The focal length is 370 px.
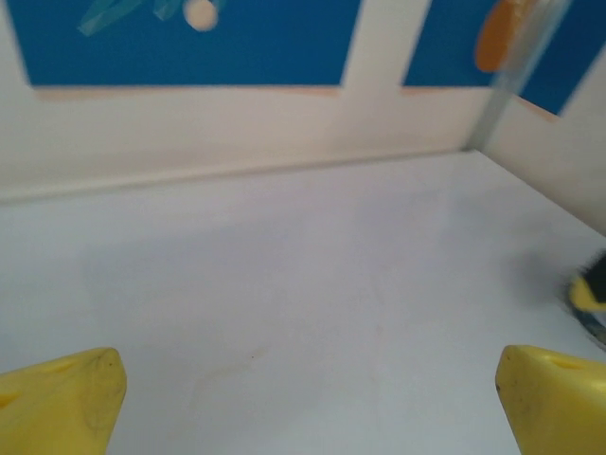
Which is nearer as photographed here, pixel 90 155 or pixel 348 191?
pixel 90 155

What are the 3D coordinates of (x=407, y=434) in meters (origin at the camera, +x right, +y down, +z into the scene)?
(0.090, 0.179, 0.319)

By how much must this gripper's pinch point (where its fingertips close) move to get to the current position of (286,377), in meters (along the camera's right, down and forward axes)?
(-0.017, 0.103, 0.245)

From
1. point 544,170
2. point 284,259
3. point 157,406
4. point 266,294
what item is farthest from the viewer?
point 544,170

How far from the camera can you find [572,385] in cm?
6.9

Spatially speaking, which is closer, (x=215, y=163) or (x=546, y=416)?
(x=546, y=416)

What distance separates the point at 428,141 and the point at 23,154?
2.318 feet

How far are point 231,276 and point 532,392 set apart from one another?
36.3cm

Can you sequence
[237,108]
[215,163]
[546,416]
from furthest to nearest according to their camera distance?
[215,163]
[237,108]
[546,416]

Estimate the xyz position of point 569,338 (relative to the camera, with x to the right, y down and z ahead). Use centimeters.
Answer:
(31.9, 13.4, 44.1)

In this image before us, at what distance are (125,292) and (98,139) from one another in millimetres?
227

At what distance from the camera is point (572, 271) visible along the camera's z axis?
1.791ft

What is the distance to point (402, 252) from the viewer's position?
507 mm

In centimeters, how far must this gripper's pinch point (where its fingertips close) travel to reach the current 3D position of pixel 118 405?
5.0

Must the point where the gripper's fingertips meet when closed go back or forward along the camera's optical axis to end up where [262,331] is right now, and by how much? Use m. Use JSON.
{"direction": "forward", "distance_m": 0.278}

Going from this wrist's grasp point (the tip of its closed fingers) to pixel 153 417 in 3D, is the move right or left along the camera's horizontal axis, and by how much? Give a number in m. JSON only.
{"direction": "left", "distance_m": 0.120}

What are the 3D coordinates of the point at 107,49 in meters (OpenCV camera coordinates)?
(-0.225, -0.203, 0.423)

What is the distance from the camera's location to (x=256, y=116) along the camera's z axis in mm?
566

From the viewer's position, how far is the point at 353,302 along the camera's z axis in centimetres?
42.2

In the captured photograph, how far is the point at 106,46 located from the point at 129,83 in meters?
0.047

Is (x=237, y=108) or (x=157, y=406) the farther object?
(x=237, y=108)

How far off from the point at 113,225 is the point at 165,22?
247mm

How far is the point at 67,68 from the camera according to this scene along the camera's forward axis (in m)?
0.418

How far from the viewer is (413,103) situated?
0.699 metres

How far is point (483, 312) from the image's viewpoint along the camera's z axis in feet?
1.473

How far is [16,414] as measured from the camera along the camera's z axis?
6.3 cm

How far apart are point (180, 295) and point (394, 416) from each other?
238 mm
